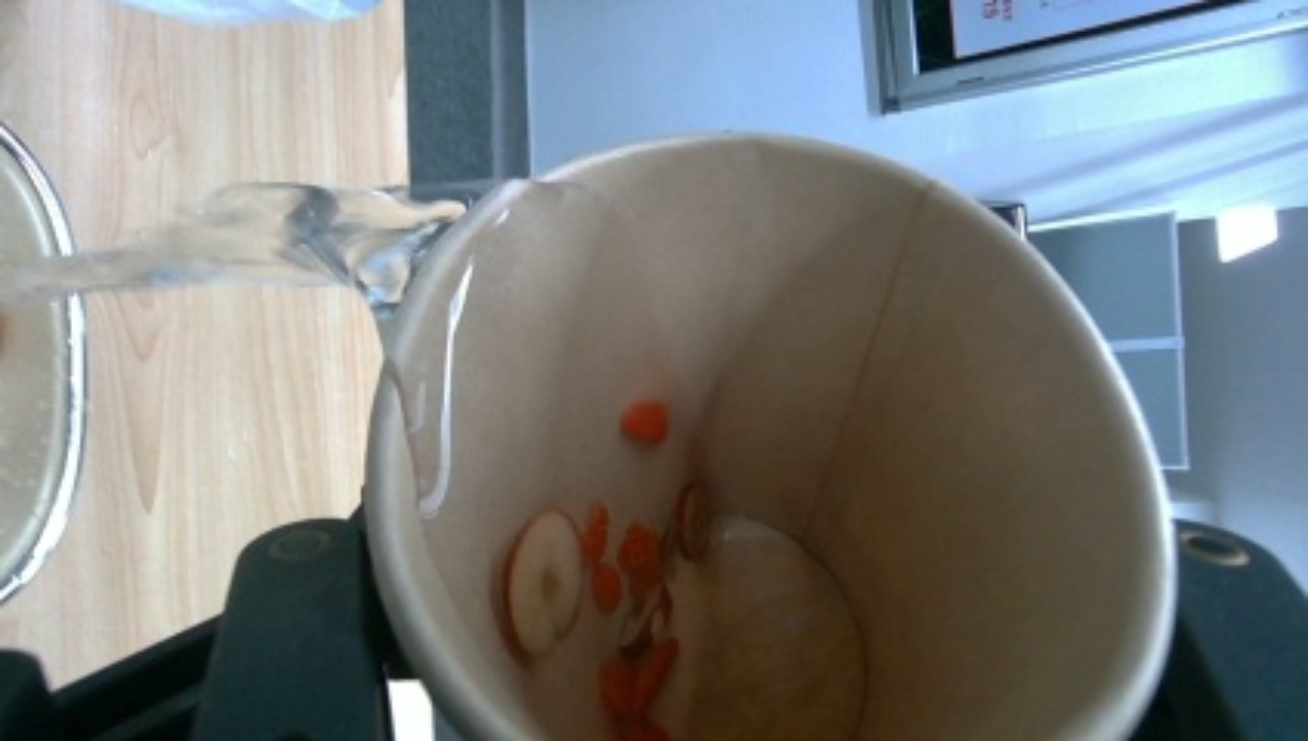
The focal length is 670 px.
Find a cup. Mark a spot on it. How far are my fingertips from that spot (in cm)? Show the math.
Where the fingertips would meet: pixel (705, 409), depth ≈ 11.2 cm
Cup: pixel (954, 384), depth ≈ 9.0 cm
Ahead = object depth − fingertip depth = 9.0 − 11.2 = -2.2 cm
Right of the fingertips ≈ 3.2 cm
Down from the fingertips ≈ -0.5 cm
Distance = √(ahead² + right² + down²) = √((-2.2)² + 3.2² + (-0.5)²) = 3.9 cm
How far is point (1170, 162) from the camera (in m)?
1.379
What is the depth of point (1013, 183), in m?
1.465
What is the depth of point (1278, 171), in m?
1.449
